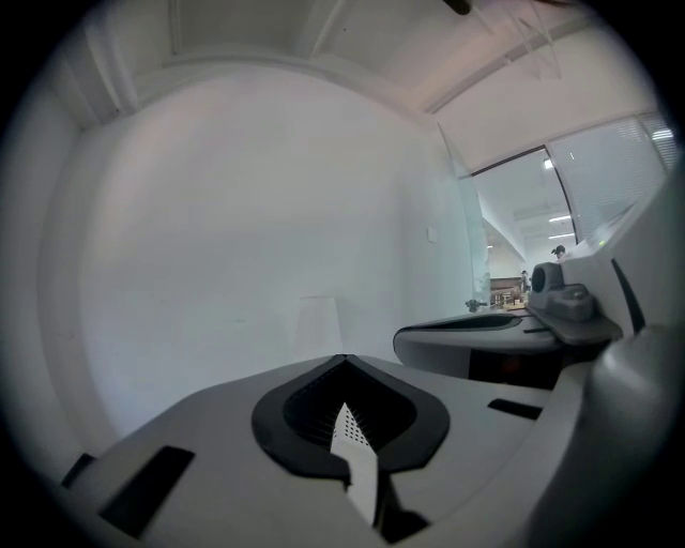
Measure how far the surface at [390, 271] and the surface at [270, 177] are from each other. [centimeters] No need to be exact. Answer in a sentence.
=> The 3D distance between the surface at [390, 271] and the surface at [270, 177] comes to 68 cm.
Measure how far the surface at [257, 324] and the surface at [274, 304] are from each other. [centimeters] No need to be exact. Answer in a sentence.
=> The 3D distance between the surface at [257, 324] and the surface at [274, 304] comes to 9 cm.
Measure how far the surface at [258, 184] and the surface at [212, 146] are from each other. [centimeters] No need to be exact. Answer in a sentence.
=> The 3D distance between the surface at [258, 184] and the surface at [212, 146] comes to 29 cm.
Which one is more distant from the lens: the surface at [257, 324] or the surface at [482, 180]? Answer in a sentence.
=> Of the surface at [257, 324] and the surface at [482, 180], the one sitting further away is the surface at [482, 180].
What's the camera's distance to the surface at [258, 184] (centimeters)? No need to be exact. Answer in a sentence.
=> The distance from the camera to the surface at [258, 184] is 54 cm.
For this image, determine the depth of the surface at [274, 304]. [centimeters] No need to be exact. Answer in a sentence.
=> The estimated depth of the surface at [274, 304] from the camera is 55 cm.
